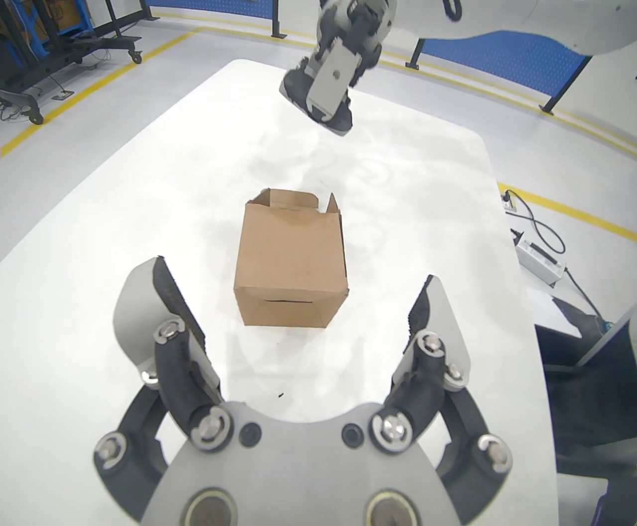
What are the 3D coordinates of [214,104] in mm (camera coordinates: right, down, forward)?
(-162, -291, 416)

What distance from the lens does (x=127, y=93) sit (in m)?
1.53

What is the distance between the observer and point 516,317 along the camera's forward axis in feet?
0.92

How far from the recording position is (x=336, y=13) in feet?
0.50

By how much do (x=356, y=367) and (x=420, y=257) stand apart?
16.9cm

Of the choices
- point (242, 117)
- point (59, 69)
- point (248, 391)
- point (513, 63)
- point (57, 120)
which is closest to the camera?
point (248, 391)

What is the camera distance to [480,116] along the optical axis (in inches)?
75.76

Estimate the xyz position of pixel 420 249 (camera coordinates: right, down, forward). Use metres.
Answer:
(0.153, -0.023, 0.312)

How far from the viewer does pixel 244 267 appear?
0.17m

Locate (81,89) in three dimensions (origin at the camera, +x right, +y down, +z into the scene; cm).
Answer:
(-158.2, -125.8, 152.2)

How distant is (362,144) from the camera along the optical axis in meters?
0.42

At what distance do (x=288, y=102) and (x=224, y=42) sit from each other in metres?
2.62

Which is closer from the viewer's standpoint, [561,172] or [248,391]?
[248,391]

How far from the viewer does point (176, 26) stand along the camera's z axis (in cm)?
235.2

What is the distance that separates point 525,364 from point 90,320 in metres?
0.45

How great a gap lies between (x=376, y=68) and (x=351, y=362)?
2892mm

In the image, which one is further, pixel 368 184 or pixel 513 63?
pixel 513 63

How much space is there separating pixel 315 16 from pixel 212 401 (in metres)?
3.26

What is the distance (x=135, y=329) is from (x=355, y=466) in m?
0.07

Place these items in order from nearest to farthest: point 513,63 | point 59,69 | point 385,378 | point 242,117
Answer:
point 385,378
point 242,117
point 59,69
point 513,63

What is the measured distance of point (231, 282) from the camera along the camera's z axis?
248mm

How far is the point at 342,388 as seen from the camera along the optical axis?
20.9 cm

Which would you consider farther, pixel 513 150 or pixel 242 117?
pixel 513 150
